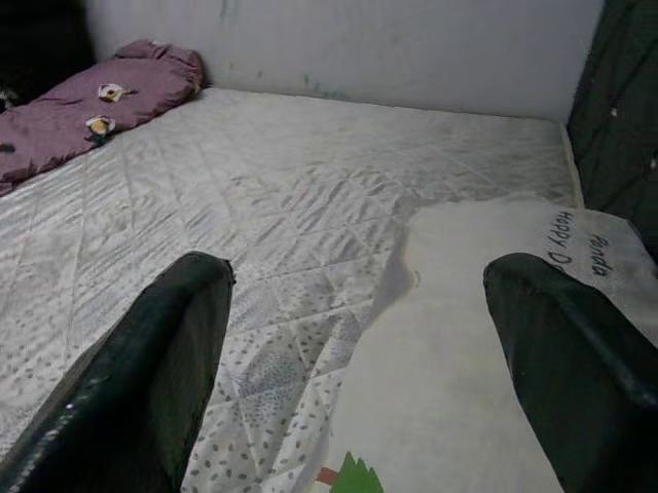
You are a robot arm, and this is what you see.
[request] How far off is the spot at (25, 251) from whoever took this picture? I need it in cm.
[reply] 75.8 centimetres
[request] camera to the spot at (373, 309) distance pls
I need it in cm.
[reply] 46.6 centimetres
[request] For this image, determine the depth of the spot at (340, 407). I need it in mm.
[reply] 363 millimetres
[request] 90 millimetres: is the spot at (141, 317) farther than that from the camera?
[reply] no
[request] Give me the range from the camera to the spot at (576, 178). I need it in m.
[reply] 0.917 metres
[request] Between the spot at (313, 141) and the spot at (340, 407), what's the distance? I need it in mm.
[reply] 881 millimetres
